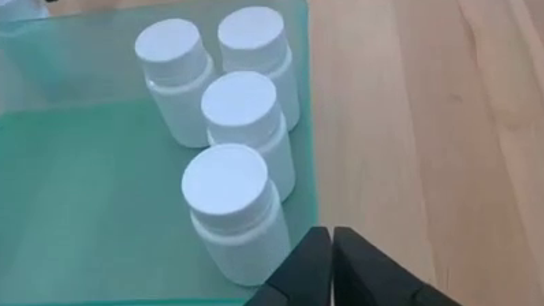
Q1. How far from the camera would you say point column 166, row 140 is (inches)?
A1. ~11.6 inches

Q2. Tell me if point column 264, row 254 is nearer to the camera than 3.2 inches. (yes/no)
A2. no

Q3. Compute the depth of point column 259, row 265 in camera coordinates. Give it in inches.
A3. ~8.0 inches

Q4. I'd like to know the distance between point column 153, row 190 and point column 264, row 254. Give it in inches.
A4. ~4.0 inches

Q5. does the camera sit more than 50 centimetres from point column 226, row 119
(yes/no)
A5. no

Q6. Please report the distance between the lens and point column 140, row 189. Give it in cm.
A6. ~27.3 centimetres

